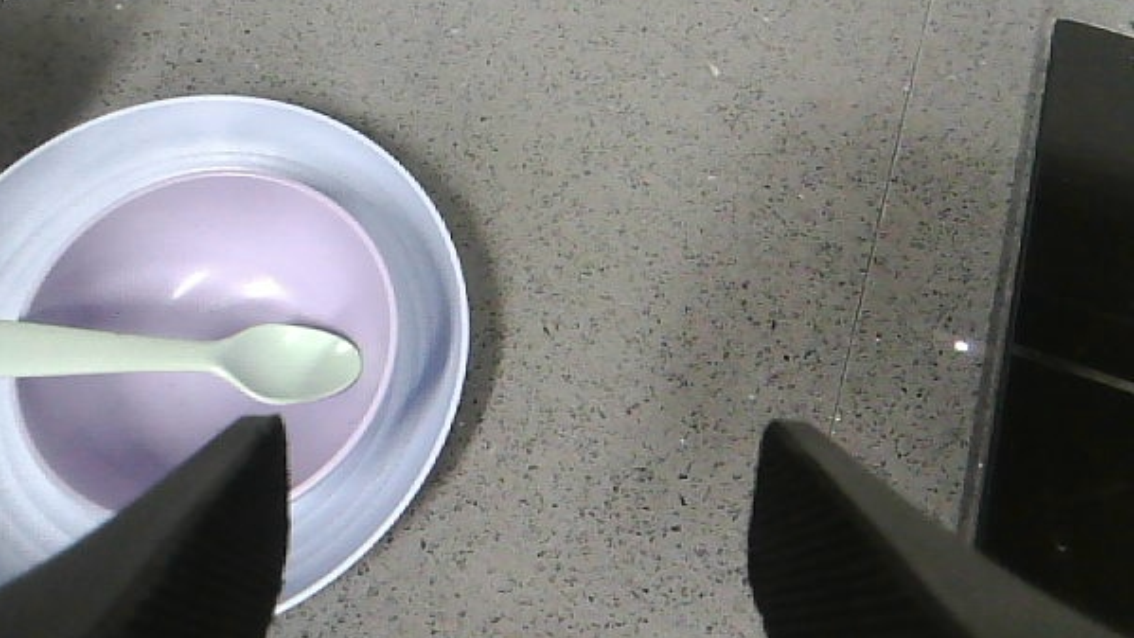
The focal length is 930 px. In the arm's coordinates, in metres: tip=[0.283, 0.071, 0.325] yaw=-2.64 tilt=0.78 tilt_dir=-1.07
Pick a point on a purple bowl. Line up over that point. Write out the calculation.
Purple bowl: pixel (211, 254)
Where the gripper would land: (508, 596)
Offset right in the picture ≈ -0.125 m
Offset up in the picture ≈ 0.129 m
Picture right, in the arm's axes = (cos(yaw), sin(yaw)) = (cos(-2.64), sin(-2.64)) = (-0.877, -0.481)
Picture up, in the arm's axes = (-sin(yaw), cos(yaw)) = (0.481, -0.877)
Move = offset right × picture right + offset up × picture up = -0.125 × (-0.877, -0.481) + 0.129 × (0.481, -0.877) = (0.172, -0.053) m
Target = tip + move = (0.283, 0.071) + (0.172, -0.053) = (0.455, 0.018) m
Length of the move = √(0.172² + (-0.053)²) = 0.180 m
Already lined up (within 0.02 m)? 0.180 ≥ 0.02, so no
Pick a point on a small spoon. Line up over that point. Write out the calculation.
Small spoon: pixel (277, 362)
Where the gripper would land: (508, 596)
Offset right in the picture ≈ -0.092 m
Offset up in the picture ≈ 0.084 m
Picture right, in the arm's axes = (cos(yaw), sin(yaw)) = (cos(-2.64), sin(-2.64)) = (-0.877, -0.481)
Picture up, in the arm's axes = (-sin(yaw), cos(yaw)) = (0.481, -0.877)
Move = offset right × picture right + offset up × picture up = -0.092 × (-0.877, -0.481) + 0.084 × (0.481, -0.877) = (0.121, -0.029) m
Target = tip + move = (0.283, 0.071) + (0.121, -0.029) = (0.404, 0.042) m
Length of the move = √(0.121² + (-0.029)²) = 0.124 m
Already lined up (within 0.02 m)? 0.124 ≥ 0.02, so no
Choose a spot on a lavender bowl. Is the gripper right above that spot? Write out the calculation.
Lavender bowl: pixel (97, 233)
Where the gripper would land: (508, 596)
Offset right in the picture ≈ -0.159 m
Offset up in the picture ≈ 0.125 m
Picture right, in the arm's axes = (cos(yaw), sin(yaw)) = (cos(-2.64), sin(-2.64)) = (-0.877, -0.481)
Picture up, in the arm's axes = (-sin(yaw), cos(yaw)) = (0.481, -0.877)
Move = offset right × picture right + offset up × picture up = -0.159 × (-0.877, -0.481) + 0.125 × (0.481, -0.877) = (0.200, -0.033) m
Target = tip + move = (0.283, 0.071) + (0.200, -0.033) = (0.483, 0.038) m
Length of the move = √(0.200² + (-0.033)²) = 0.203 m
Lined up (within 0.02 m)? 0.203 ≥ 0.02, so no
